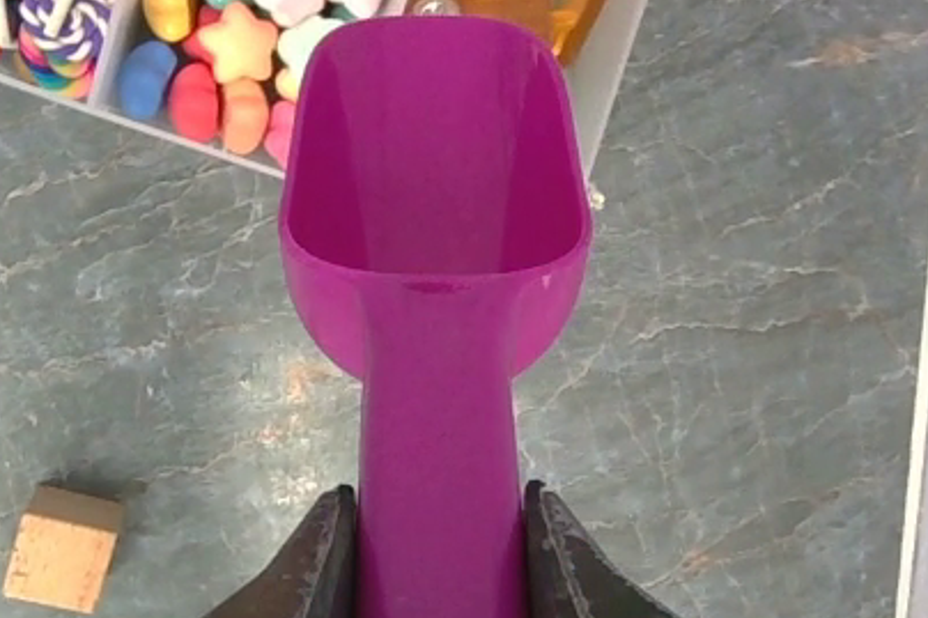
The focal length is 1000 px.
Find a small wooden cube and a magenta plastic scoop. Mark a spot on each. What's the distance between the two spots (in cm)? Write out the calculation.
Small wooden cube: at (65, 538), depth ≈ 32.0 cm
Magenta plastic scoop: at (430, 210), depth ≈ 16.4 cm
Difference across the image ≈ 14.4 cm
Depth difference = 32.0 - 16.4 = 15.6 cm
Total distance = √(difference across the image² + depth difference²) = √(14.4² + 15.6²) = 21.2 cm
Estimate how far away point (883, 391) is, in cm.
42.1
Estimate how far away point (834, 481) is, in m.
0.425
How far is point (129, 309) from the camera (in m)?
0.338
